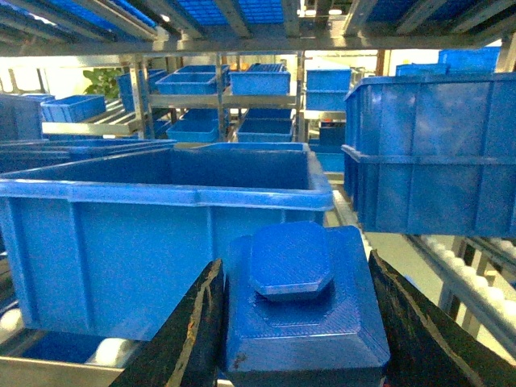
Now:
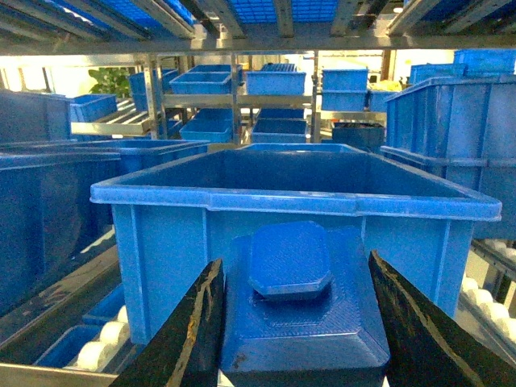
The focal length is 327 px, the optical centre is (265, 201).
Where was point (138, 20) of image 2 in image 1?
[97, 23]
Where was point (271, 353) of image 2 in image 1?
moved
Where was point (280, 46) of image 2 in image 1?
[239, 47]
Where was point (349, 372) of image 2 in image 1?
on the gripper
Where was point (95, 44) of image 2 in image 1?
[59, 46]
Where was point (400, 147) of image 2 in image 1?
[352, 146]
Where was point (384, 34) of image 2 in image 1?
[339, 35]
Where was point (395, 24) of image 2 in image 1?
[346, 25]
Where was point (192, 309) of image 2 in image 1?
on the gripper
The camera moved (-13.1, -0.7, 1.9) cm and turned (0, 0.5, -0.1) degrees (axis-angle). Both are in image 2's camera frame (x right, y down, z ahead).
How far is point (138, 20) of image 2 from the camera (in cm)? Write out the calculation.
In image 1: (97, 23)
Lens distortion: small
With the camera's turn undone = (97, 23) rotated by (0, -0.5, 0.1) degrees = (94, 22)
Disparity in x = 94 - 138 = -44 px
Pixels from centre = 94 - 265 = -171 px
Depth = (focal length * move right - pixels from centre * move ahead) / disparity = (327 * (-13.1) - (-171) * 1.9) / (-44) = (-4283.7 - (-324.9)) / (-44) = -3958.8 / (-44) = 90.0 cm
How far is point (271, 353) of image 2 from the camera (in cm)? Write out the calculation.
In image 1: it moved, so can't triangulate
Depth by eye ≈ 7.0 cm
